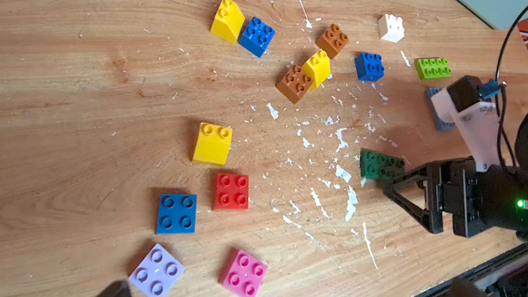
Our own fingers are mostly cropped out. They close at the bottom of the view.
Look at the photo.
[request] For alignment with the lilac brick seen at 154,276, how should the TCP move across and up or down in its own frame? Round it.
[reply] Go 11 centimetres to the left and 14 centimetres down.
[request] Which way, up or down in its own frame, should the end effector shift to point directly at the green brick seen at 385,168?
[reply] Move the gripper down.
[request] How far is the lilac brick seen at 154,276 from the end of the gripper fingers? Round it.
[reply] 21 centimetres away.
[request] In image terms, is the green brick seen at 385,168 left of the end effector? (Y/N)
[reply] N
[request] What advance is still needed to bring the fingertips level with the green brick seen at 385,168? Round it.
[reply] I'd say 27 centimetres.
